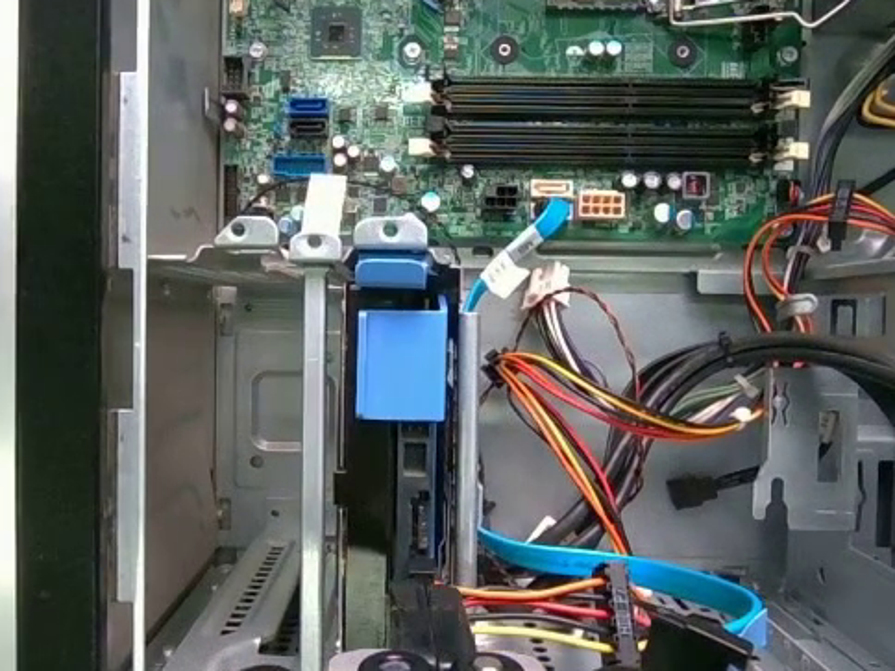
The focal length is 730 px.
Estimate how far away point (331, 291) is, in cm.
18.0
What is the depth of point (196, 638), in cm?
21.9
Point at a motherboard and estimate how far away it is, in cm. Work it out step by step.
Position in the image: (455, 45)
Endpoints: (225, 58), (800, 63)
Size in the image = √((800 − 225)² + (63 − 58)²) = 575 px
Physical size ≈ 24.1 cm
Depth = focal length × physical size / size in the image = 730 × 24.1 / 575 = 30.6 cm
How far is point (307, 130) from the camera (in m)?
0.305
